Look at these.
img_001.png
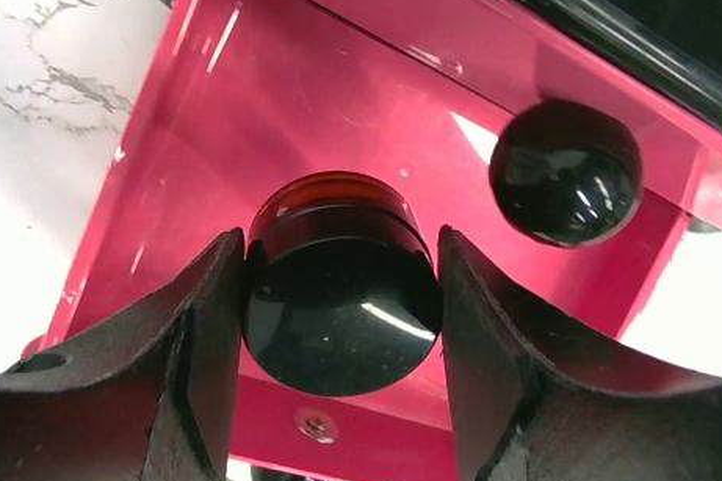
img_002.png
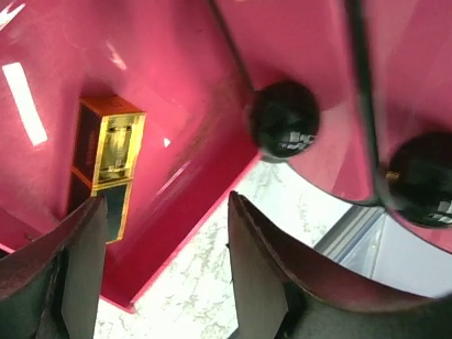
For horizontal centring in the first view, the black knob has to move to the left.
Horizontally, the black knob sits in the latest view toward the right.
